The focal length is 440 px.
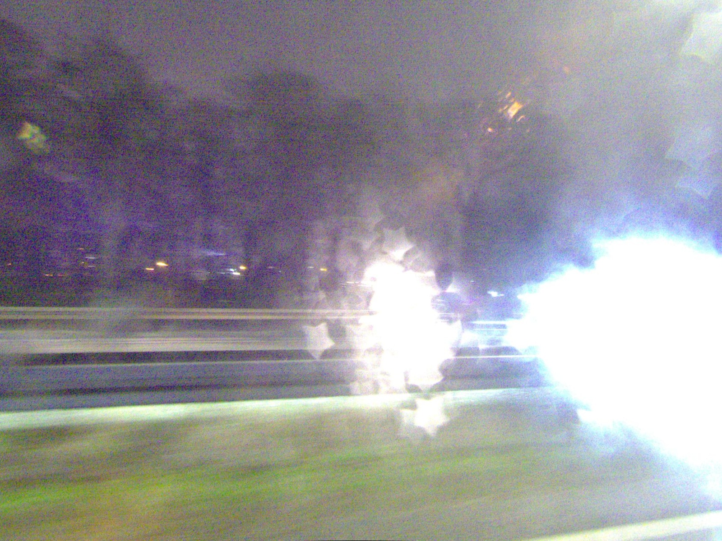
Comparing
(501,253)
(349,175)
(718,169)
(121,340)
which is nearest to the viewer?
(121,340)

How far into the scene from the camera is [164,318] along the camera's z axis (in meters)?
15.4

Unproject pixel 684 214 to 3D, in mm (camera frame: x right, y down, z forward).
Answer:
(30073, -5006, 41345)

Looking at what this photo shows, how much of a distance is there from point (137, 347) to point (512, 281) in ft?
99.8

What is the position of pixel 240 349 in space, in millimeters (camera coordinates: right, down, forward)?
(-2600, 1635, 9587)

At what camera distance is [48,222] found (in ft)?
74.5

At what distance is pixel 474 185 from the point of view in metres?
38.1

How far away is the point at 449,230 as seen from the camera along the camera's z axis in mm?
19045

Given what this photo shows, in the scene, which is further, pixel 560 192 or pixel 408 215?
pixel 560 192

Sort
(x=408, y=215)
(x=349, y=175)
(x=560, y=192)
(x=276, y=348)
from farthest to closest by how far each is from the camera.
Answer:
(x=560, y=192)
(x=408, y=215)
(x=349, y=175)
(x=276, y=348)

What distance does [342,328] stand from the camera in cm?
1382

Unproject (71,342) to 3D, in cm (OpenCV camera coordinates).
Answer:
(-670, 160, 1027)

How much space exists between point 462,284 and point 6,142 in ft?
109

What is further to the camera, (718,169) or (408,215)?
(718,169)

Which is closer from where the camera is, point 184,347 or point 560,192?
point 184,347

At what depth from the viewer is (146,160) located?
729 inches

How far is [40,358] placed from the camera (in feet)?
26.1

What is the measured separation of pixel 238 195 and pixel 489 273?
22377 mm

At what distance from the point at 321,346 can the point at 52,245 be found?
2479 cm

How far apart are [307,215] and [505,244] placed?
18.7m

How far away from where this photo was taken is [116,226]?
18307 mm

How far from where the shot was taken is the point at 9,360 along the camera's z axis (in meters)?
7.74

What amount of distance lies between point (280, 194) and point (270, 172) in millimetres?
2741
